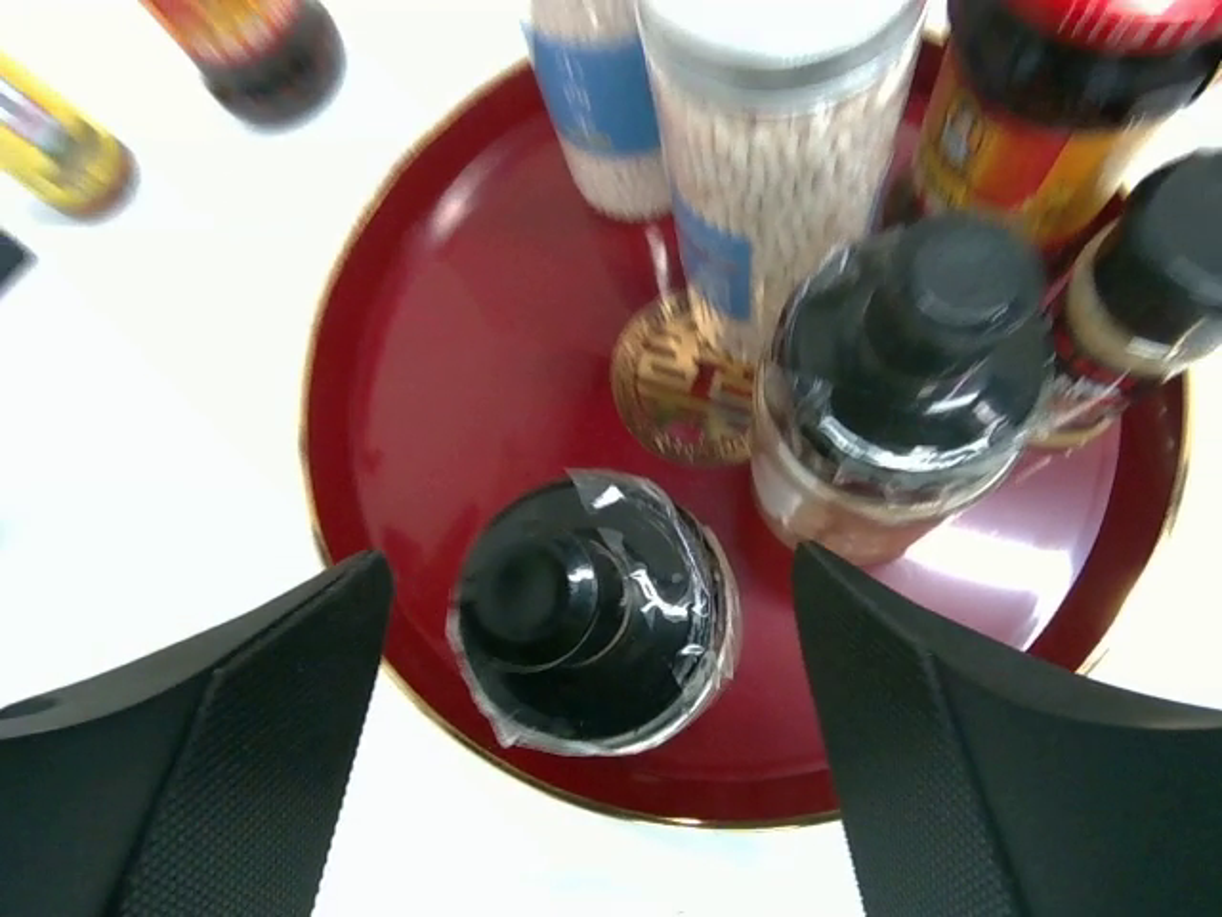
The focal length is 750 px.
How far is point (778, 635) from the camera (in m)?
0.253
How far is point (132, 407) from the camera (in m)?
0.324
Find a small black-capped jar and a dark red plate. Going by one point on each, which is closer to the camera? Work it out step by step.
Small black-capped jar: pixel (596, 597), depth ≈ 12.0 cm
Dark red plate: pixel (482, 300), depth ≈ 30.4 cm
Comparison: 12.0 < 30.4
Closer to the camera: small black-capped jar
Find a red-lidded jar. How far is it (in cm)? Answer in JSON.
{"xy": [1054, 90], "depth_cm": 16.5}
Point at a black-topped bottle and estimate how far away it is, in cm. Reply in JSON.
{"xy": [1138, 300], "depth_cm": 16.7}
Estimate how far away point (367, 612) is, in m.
0.137
